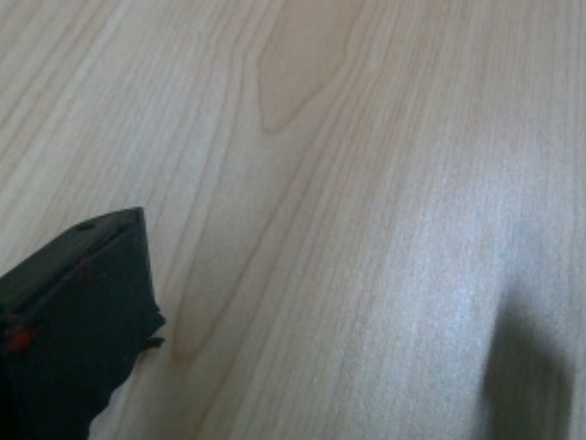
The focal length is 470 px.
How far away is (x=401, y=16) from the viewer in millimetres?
139

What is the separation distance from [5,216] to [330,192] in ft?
0.243

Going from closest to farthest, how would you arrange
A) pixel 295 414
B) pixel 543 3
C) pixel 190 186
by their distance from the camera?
1. pixel 295 414
2. pixel 190 186
3. pixel 543 3

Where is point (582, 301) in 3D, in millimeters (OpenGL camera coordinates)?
(67, -19, -104)

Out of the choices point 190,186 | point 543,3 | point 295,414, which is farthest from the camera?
point 543,3

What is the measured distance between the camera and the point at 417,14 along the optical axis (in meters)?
0.140

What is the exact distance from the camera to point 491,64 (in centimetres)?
13.3

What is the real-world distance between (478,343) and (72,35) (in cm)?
13.2

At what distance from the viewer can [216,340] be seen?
0.100 m

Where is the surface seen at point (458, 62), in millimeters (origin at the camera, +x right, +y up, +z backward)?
(48, 46, -133)

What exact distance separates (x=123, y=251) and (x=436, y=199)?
0.074 metres

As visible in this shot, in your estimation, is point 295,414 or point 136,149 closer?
point 295,414

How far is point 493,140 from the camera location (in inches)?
4.79

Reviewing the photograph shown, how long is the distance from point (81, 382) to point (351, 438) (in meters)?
0.052

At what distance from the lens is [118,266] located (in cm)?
7.4

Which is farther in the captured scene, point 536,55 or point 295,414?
point 536,55

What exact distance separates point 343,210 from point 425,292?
0.089 ft

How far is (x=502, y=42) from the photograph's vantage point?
0.136m

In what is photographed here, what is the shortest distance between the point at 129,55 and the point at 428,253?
0.312 ft

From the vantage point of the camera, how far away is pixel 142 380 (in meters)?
0.097

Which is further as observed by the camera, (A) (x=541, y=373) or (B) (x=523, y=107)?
(B) (x=523, y=107)

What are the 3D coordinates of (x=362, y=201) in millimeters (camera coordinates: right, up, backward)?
(17, 5, -114)

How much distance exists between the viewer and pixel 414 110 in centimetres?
12.5
